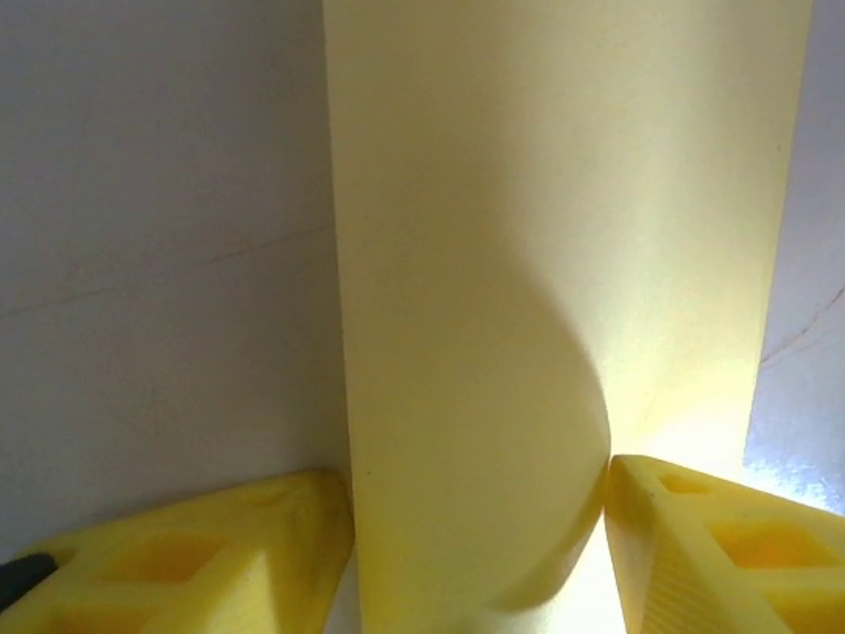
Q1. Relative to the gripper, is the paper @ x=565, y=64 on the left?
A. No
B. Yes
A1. A

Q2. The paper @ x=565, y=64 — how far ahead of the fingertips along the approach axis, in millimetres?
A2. 17 millimetres

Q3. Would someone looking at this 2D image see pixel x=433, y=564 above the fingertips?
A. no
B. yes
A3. A

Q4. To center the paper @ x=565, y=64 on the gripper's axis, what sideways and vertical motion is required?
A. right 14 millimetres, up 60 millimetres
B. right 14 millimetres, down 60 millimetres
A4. A

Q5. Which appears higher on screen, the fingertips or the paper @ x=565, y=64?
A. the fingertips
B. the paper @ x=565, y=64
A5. B

